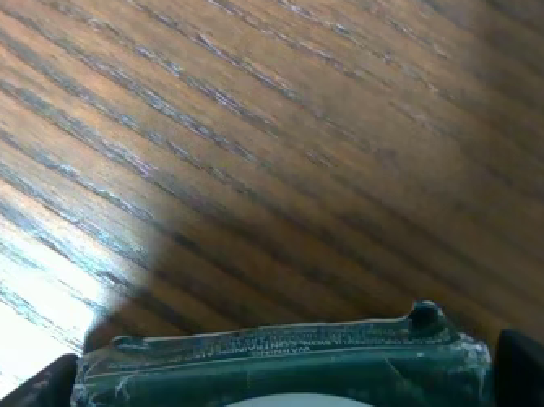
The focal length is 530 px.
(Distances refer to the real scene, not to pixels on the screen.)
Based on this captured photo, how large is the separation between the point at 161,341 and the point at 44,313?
0.02m

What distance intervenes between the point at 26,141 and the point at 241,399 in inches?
2.43

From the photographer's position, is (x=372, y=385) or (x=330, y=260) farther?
(x=330, y=260)

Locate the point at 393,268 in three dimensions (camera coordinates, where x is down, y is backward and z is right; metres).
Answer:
(0.012, -0.100, 0.023)

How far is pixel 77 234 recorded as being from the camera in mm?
99

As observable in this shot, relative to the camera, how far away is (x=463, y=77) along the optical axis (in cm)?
9.8

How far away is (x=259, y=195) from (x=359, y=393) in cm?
4.1

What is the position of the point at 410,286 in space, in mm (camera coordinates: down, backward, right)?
(16, -100, 26)

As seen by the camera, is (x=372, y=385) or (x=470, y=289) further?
(x=470, y=289)

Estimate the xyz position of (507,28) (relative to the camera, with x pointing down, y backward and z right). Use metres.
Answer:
(-0.033, -0.098, 0.044)

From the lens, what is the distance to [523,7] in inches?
3.84

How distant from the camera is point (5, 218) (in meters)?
0.10

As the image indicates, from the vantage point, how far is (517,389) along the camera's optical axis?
0.280ft

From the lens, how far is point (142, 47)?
0.318ft

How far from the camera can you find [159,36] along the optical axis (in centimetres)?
9.7

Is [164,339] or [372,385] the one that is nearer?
[372,385]

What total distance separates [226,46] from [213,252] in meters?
0.04

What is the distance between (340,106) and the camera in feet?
0.32

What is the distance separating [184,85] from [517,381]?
0.252 ft

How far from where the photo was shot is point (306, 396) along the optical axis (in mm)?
73
